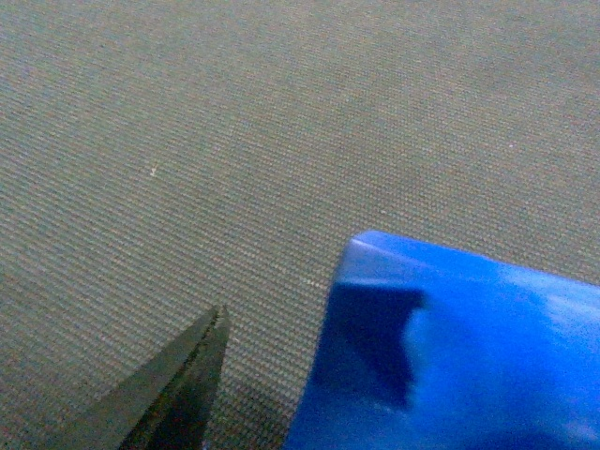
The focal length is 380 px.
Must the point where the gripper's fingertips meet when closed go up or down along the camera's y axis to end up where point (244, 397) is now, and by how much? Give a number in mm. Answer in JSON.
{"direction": "down", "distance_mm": 25}

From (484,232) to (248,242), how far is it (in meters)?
0.09

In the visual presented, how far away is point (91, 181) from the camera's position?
0.15 meters

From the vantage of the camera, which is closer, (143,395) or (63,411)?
(143,395)

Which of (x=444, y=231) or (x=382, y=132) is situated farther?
(x=382, y=132)

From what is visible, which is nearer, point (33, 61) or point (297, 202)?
point (297, 202)

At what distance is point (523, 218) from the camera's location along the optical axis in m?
0.14

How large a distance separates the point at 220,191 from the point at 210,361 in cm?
7.5

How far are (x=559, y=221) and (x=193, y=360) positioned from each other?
0.14 meters

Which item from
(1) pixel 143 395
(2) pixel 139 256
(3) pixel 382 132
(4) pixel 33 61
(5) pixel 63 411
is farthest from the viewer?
(4) pixel 33 61

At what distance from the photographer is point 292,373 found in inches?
4.30

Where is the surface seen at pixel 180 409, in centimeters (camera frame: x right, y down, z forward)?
(-2.5, 3.6, 7.5)

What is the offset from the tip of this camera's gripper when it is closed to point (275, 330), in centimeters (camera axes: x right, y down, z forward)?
(-1.9, 0.7, 1.5)

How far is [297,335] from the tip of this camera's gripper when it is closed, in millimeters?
20

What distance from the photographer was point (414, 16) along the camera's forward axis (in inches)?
8.74

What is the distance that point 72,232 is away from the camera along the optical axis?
0.14 m

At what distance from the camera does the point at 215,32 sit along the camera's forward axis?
20.7 centimetres

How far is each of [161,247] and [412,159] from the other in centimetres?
10.4

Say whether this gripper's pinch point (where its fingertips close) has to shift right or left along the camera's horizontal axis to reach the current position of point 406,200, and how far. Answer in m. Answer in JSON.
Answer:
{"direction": "right", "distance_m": 0.029}

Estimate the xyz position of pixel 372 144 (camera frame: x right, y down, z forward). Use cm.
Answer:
(2.8, -3.8, 16.0)

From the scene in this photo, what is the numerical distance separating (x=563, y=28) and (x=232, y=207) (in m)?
0.22

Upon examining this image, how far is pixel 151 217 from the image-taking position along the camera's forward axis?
5.45 inches

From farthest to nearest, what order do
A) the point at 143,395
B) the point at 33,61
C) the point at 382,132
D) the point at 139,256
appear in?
the point at 33,61 → the point at 382,132 → the point at 139,256 → the point at 143,395

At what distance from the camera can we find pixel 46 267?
130 millimetres

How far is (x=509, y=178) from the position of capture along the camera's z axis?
15.1 cm

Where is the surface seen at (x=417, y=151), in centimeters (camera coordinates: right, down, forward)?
(4.7, -3.4, 15.9)

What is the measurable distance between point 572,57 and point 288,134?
162mm
